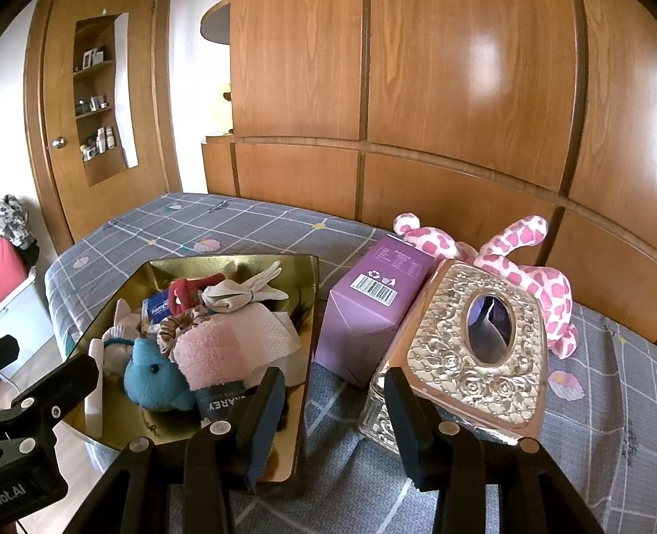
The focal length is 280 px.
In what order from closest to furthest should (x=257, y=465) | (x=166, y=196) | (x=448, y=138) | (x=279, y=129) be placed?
1. (x=257, y=465)
2. (x=448, y=138)
3. (x=279, y=129)
4. (x=166, y=196)

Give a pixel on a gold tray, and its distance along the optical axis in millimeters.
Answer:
[305, 300], 366 millimeters

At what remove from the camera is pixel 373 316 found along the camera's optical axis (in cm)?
20.9

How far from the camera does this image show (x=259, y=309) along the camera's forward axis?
30.3 centimetres

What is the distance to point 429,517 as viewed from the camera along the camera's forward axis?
146 millimetres

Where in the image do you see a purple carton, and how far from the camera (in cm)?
(369, 309), 21.1 cm

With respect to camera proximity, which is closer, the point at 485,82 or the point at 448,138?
the point at 485,82

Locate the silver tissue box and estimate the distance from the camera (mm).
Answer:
(478, 350), 166 mm

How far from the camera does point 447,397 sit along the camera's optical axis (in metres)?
0.14

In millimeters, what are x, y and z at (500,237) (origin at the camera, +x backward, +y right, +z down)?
(-291, 204, -41)

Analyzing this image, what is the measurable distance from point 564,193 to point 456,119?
228 mm

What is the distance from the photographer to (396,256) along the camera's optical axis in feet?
0.89

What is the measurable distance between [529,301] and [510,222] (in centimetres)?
28.7

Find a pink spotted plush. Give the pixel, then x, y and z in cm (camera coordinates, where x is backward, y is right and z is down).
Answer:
(554, 290), at (-22.9, 23.9, 1.7)

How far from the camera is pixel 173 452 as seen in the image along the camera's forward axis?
6.3cm

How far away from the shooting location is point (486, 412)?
0.13m

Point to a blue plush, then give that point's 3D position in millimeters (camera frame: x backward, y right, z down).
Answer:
(154, 382), at (-204, -159, 99)

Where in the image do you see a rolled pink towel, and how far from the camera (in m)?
(207, 355), 0.200 m

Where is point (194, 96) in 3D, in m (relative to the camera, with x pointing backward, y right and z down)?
(-1.397, -0.831, -1.100)

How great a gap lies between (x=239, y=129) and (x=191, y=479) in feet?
2.61

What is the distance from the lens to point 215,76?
4.081 feet

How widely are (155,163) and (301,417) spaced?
2093 millimetres

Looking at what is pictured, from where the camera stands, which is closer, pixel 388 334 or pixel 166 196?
pixel 388 334
